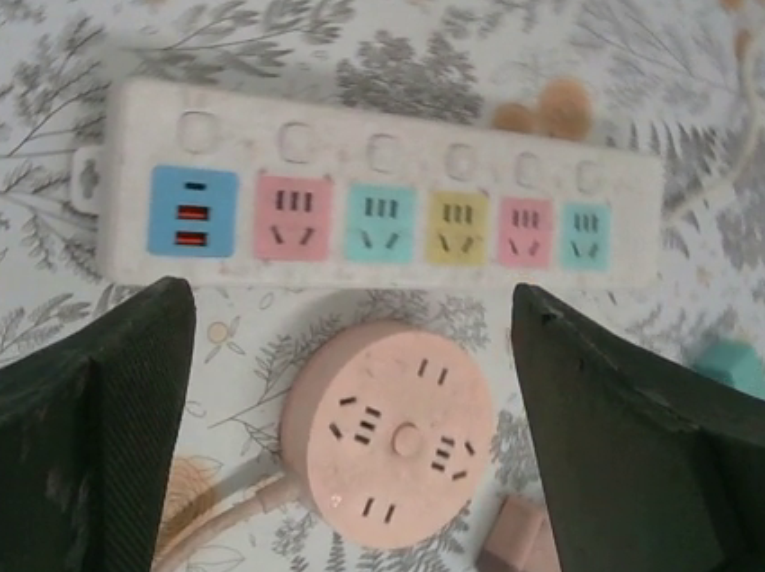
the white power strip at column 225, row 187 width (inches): 3.0
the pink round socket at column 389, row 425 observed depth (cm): 31.8
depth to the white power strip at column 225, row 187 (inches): 10.9
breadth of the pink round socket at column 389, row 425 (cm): 9.7
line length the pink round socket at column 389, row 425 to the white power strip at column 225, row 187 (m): 0.132
